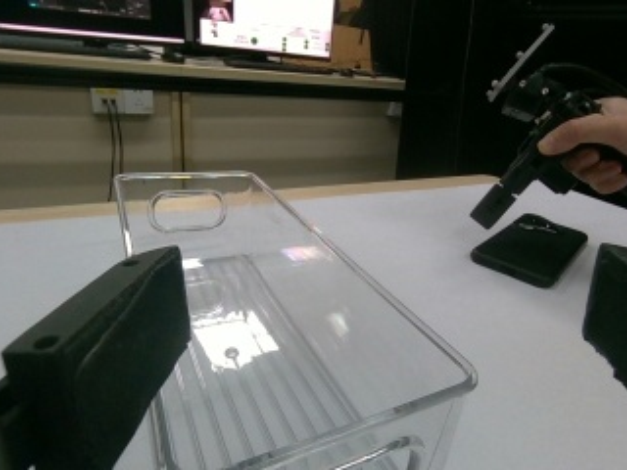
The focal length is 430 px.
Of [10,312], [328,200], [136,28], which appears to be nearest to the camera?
[10,312]

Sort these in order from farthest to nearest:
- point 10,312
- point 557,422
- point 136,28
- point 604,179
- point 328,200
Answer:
1. point 136,28
2. point 328,200
3. point 604,179
4. point 10,312
5. point 557,422

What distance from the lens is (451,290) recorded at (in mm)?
343

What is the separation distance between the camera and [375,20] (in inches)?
88.80

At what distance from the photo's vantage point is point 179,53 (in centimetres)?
167.3

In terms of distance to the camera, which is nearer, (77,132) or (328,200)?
(328,200)

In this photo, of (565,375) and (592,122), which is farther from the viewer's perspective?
(592,122)

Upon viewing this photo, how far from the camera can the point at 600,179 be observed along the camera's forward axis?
0.352 metres

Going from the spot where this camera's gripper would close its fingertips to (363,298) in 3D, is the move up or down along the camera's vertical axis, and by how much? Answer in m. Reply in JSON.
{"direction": "down", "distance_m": 0.022}

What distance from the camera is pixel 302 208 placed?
19.12 inches

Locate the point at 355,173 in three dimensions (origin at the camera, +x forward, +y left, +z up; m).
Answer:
(1.973, -0.199, 0.287)

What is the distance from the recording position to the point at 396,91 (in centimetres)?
141.9

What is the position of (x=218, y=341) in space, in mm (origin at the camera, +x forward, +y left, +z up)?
(267, 58, -66)

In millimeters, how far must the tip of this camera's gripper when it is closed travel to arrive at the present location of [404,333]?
71

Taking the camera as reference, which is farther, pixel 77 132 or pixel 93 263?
pixel 77 132

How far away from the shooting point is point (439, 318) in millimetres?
306

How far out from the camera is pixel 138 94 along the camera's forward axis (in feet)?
4.510

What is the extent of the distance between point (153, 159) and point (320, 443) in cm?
150.6

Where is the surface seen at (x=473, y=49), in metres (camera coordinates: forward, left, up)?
(1.440, -0.557, 0.646)

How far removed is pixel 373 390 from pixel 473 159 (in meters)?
1.596

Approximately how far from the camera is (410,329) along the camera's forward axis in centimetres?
16.7

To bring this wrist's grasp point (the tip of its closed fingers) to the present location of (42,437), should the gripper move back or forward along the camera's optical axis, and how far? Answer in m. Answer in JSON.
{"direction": "back", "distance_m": 0.054}

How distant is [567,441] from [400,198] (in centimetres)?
37.1

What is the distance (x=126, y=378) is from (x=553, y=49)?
1.633m

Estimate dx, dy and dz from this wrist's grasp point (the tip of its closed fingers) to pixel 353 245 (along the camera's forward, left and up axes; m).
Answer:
(0.295, -0.021, -0.003)

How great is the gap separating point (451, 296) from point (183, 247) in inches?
8.59

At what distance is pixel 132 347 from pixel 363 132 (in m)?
1.915
